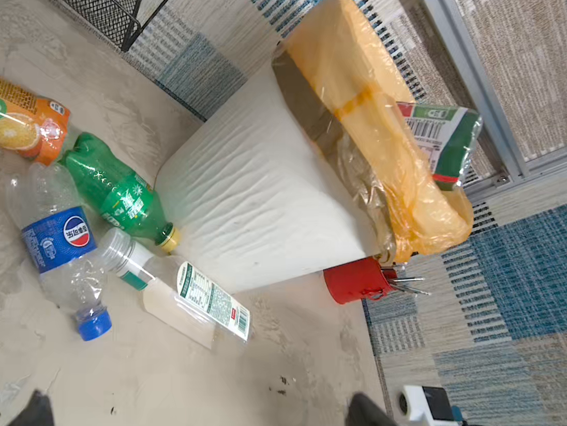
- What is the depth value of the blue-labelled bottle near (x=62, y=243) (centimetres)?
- 26.5 cm
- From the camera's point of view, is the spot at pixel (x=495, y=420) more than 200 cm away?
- no
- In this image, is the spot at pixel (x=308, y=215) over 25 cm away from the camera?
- yes
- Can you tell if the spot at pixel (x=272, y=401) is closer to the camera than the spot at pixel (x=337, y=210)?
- no
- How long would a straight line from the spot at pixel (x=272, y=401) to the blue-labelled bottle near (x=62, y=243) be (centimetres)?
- 37.0 cm
